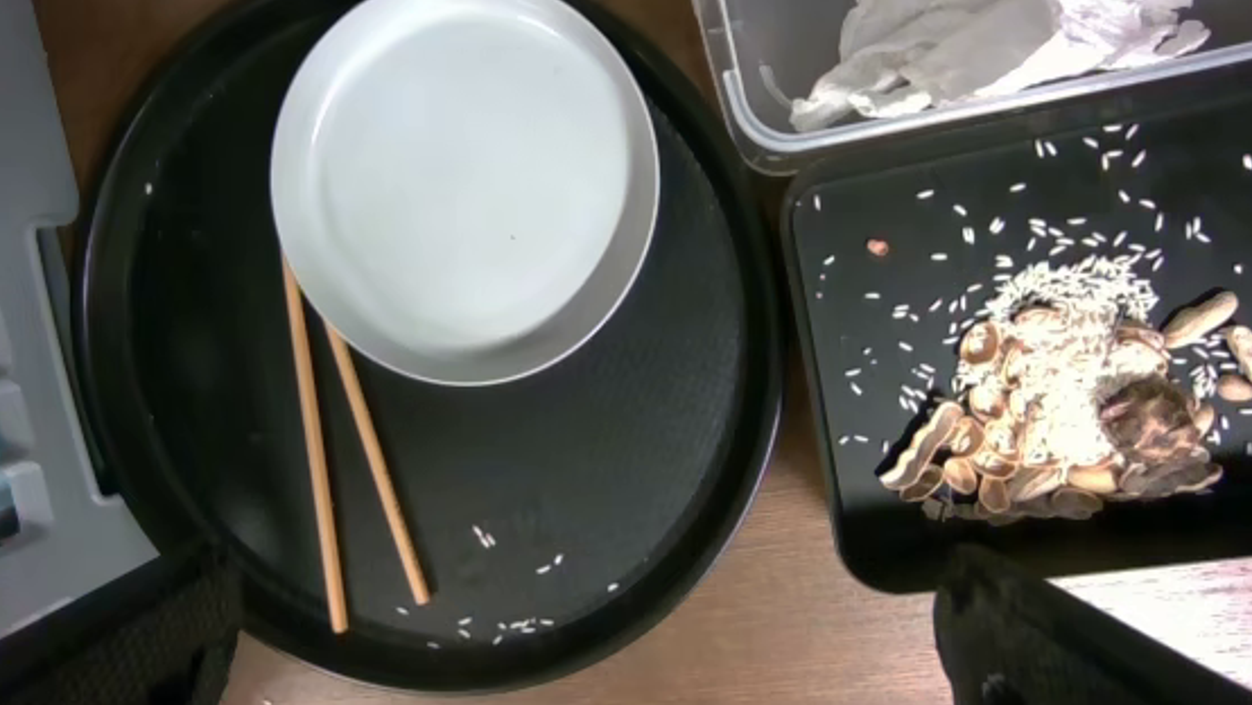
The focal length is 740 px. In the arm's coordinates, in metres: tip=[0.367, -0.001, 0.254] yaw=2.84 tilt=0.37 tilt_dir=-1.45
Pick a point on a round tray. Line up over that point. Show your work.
Round tray: at (597, 459)
Spot straight below the gripper: (672, 334)
Gap right in the image ≈ -0.035 m
Gap up in the image ≈ -0.063 m
Image right, in the arm's axes = (cos(yaw), sin(yaw)) = (cos(2.84), sin(2.84)) = (-0.955, 0.297)
Image up, in the arm's axes = (-sin(yaw), cos(yaw)) = (-0.297, -0.955)
Move = gap right × image right + gap up × image up = -0.035 × (-0.955, 0.297) + (-0.063) × (-0.297, -0.955) = (0.052, 0.050) m
New position = tip + move = (0.367, -0.001) + (0.052, 0.050) = (0.419, 0.049) m
Distance to move = √(0.052² + 0.050²) = 0.072 m
Lined up already (within 0.02 m)? 0.072 ≥ 0.02, so no
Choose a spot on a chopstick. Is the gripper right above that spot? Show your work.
Chopstick: at (290, 281)
Spot straight below the gripper: (672, 334)
Gap right in the image ≈ -0.196 m
Gap up in the image ≈ 0.023 m
Image right, in the arm's axes = (cos(yaw), sin(yaw)) = (cos(2.84), sin(2.84)) = (-0.955, 0.297)
Image up, in the arm's axes = (-sin(yaw), cos(yaw)) = (-0.297, -0.955)
Move = gap right × image right + gap up × image up = -0.196 × (-0.955, 0.297) + 0.023 × (-0.297, -0.955) = (0.180, -0.080) m
New position = tip + move = (0.367, -0.001) + (0.180, -0.080) = (0.547, -0.081) m
Distance to move = √(0.180² + (-0.080)²) = 0.197 m
Lined up (within 0.02 m)? 0.197 ≥ 0.02, so no
